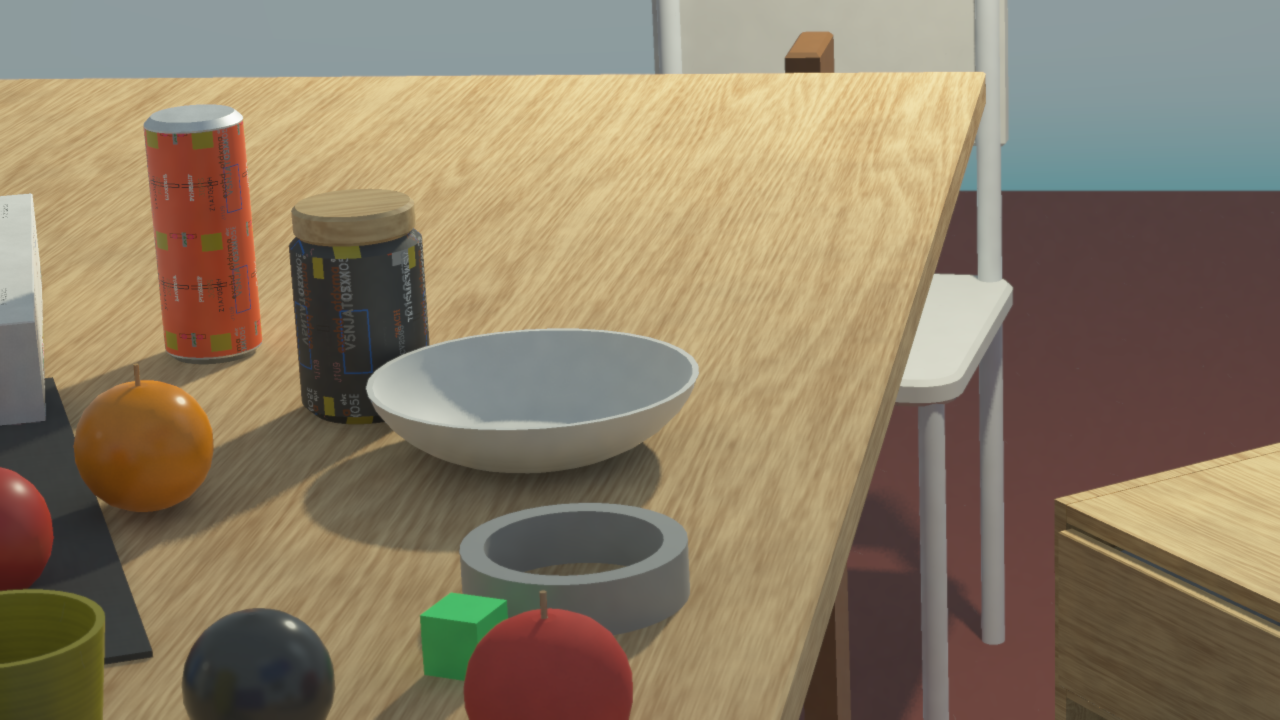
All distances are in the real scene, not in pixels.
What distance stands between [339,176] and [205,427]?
26.22 inches

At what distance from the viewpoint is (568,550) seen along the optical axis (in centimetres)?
125.7

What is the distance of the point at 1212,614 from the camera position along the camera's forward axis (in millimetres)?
1890

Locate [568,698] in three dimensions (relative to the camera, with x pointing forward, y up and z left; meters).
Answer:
(1.028, -0.120, 0.025)

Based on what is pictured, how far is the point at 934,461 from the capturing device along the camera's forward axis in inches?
121.11

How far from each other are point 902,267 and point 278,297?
366 millimetres

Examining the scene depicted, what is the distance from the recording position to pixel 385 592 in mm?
1236

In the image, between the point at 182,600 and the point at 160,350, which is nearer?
the point at 182,600

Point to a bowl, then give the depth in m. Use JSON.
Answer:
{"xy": [533, 397], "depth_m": 1.457}

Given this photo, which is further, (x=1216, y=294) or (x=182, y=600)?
(x=1216, y=294)

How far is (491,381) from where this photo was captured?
4.790 ft

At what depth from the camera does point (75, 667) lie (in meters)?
0.959

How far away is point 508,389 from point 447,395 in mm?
33

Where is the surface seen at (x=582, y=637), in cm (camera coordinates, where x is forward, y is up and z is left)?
(104.1, -10.0, 2.1)

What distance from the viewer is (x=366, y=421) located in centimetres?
145.4

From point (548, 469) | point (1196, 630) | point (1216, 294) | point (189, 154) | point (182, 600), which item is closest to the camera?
point (182, 600)

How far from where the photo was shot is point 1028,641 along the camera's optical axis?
3.537 meters

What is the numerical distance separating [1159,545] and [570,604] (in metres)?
0.867
